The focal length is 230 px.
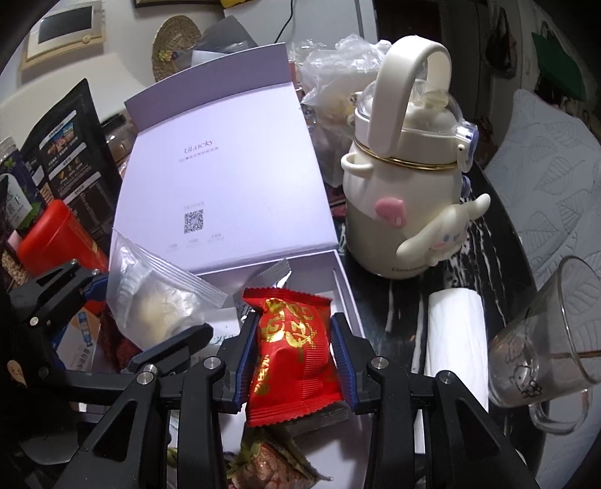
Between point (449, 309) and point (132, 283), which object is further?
point (449, 309)

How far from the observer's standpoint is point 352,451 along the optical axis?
0.385 ft

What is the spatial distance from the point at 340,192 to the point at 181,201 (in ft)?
0.619

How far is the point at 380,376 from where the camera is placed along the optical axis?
0.228ft

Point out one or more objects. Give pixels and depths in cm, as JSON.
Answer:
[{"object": "glossy red packet", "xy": [293, 353], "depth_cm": 9.0}, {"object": "lavender cardboard box", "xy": [225, 180], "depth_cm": 19.1}]

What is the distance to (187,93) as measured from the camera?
214mm

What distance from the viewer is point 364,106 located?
5.01 inches

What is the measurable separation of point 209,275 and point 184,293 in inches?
2.46

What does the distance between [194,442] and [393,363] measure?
0.236ft

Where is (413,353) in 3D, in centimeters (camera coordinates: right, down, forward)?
(9.6, 7.9, 16.0)

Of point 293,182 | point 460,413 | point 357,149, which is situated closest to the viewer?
point 460,413

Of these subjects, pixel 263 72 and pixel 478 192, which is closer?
pixel 263 72

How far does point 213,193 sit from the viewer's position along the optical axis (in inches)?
7.42

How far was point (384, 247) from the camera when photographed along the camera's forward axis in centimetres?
16.1

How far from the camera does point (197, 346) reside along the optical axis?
115 millimetres

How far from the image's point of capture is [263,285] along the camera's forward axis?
0.526 feet

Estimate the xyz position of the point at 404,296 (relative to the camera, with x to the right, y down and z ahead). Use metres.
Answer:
(0.099, 0.036, 0.193)

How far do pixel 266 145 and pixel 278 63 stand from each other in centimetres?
12.7
